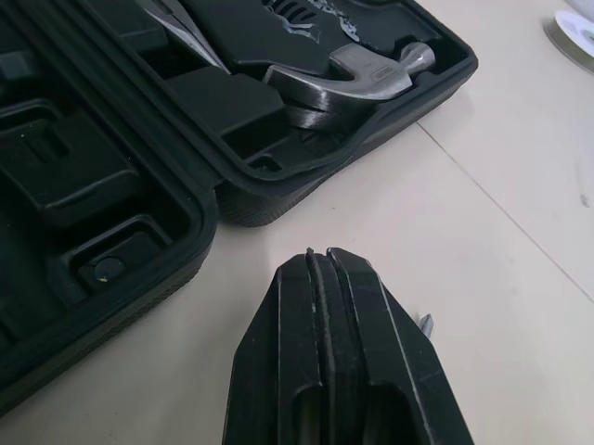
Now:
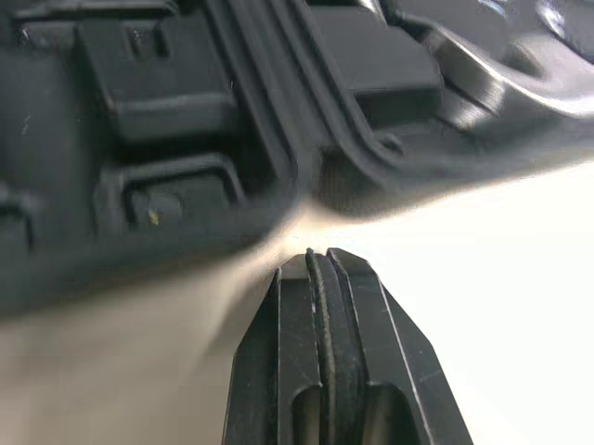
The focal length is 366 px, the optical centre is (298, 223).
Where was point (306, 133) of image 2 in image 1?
[199, 178]
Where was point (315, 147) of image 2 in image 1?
[210, 188]
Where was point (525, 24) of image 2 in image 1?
[334, 41]
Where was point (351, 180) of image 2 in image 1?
[243, 200]
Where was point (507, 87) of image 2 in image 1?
[330, 94]
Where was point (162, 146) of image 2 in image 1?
[91, 223]
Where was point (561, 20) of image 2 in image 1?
[354, 30]
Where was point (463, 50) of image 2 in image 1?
[288, 76]
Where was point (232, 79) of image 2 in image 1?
[128, 154]
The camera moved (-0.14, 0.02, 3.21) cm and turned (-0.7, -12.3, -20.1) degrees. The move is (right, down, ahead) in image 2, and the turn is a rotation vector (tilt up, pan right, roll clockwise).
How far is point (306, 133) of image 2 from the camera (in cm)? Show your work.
Match in image 1: (199, 178)
Lens distortion: small
Without the rotation = (199, 178) rotated by (0.7, 12.3, 20.1) degrees = (300, 158)
Disparity in y = 158 - 133 = 25 px
Pixels from centre = 158 - 223 = -65 px
Depth = (focal length × move down - pixels from centre × move ahead) / disparity = (366 × 0.02 - (-65) × 3.21) / 25 = (7.32 - (-208.65)) / 25 = 215.97 / 25 = 8.6 cm
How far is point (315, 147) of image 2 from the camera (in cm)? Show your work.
Match in image 1: (210, 188)
Lens distortion: small
Without the rotation = (210, 188) rotated by (0.7, 12.3, 20.1) degrees = (306, 170)
Disparity in y = 170 - 147 = 23 px
Pixels from centre = 170 - 223 = -53 px
Depth = (focal length × move down - pixels from centre × move ahead) / disparity = (366 × 0.02 - (-53) × 3.21) / 23 = (7.32 - (-170.13)) / 23 = 177.45 / 23 = 7.7 cm
